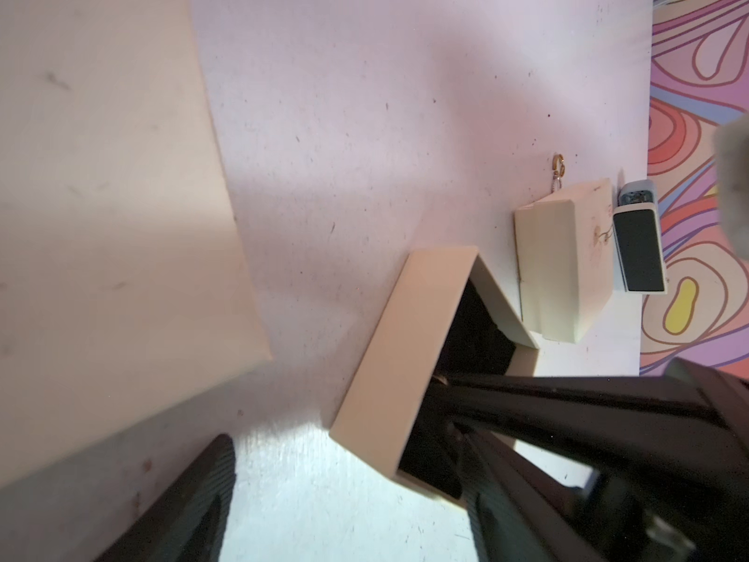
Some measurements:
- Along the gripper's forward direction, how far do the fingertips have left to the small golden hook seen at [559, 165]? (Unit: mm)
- ~214 mm
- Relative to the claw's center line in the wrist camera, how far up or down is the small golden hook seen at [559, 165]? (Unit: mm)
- 47 mm up
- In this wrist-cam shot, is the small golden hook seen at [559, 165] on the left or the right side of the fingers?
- right
